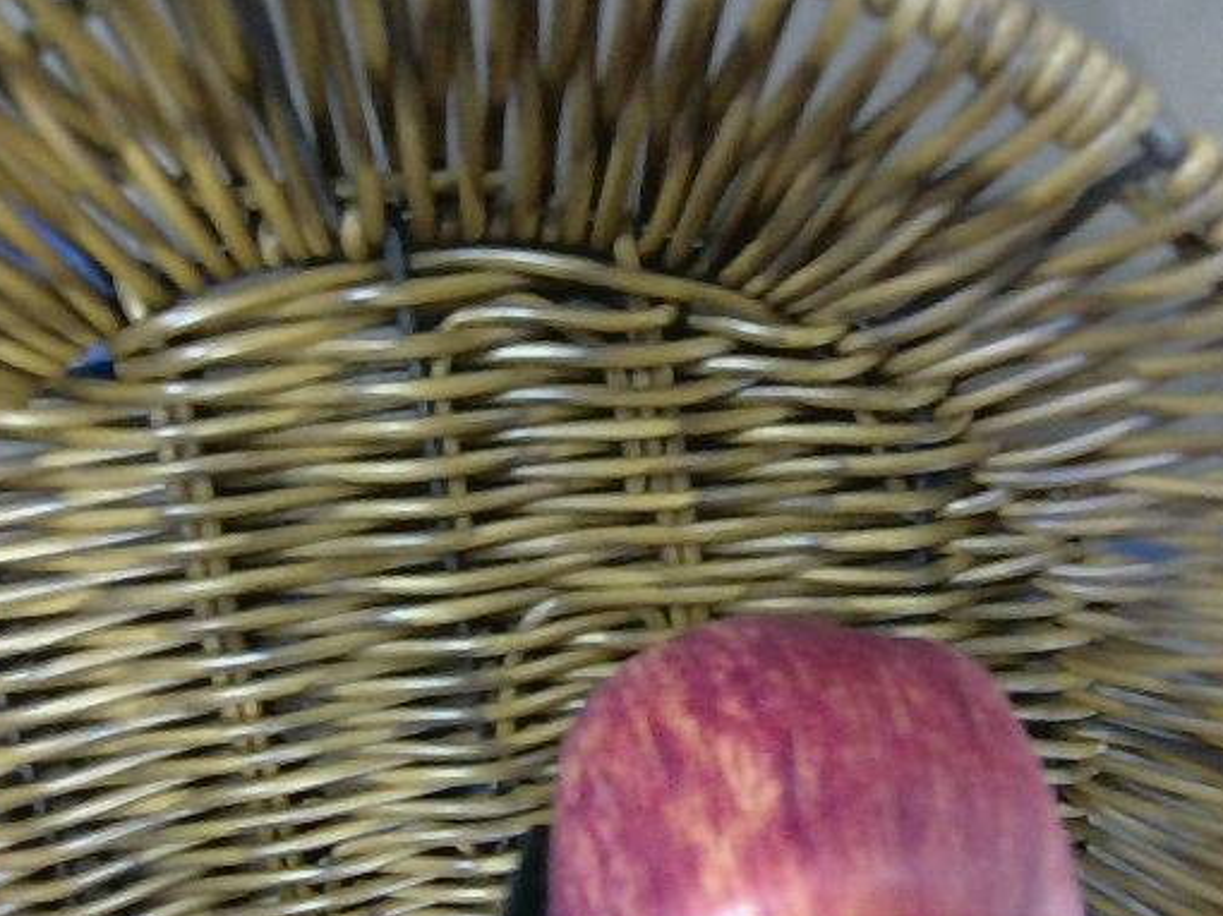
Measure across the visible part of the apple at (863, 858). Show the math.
True size ≈ 5.4 cm
Edges: (552, 858), (1073, 858)
Size in the image = 1073 - 552 = 521 px
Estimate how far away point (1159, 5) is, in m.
0.14
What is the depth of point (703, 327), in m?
0.14
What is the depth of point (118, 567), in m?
0.15
